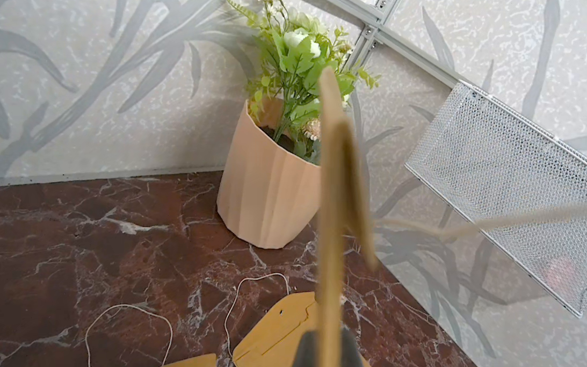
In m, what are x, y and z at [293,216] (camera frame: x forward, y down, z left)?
(0.585, 0.047, -0.003)

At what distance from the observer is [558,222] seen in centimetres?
56.2

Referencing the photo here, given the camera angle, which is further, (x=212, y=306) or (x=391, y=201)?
(x=391, y=201)

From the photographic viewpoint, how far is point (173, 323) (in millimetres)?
463

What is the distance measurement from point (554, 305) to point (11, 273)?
79.4 centimetres

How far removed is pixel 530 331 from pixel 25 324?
0.752 meters

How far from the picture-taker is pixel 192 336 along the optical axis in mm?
461

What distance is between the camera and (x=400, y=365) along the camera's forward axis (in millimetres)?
571

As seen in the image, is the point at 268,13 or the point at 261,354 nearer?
the point at 261,354

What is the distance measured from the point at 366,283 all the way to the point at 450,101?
353 millimetres

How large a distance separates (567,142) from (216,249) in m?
0.619

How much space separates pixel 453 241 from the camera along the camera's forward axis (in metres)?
0.733

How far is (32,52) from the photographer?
1.504 ft

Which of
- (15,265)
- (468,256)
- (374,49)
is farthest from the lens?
(374,49)

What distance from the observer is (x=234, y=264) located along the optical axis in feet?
1.890

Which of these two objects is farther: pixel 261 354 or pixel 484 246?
pixel 484 246

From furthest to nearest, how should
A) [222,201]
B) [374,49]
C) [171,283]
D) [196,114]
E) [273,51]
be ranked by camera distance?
[374,49] > [196,114] > [222,201] > [273,51] > [171,283]

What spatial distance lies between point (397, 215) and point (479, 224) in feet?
0.664

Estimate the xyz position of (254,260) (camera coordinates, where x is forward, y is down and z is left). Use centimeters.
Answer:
(60.0, 11.2, 5.8)

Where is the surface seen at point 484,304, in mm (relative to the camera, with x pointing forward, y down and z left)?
(703, 222, -378)

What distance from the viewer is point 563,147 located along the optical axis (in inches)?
21.76

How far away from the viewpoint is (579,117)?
572 millimetres

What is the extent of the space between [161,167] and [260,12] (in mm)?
318
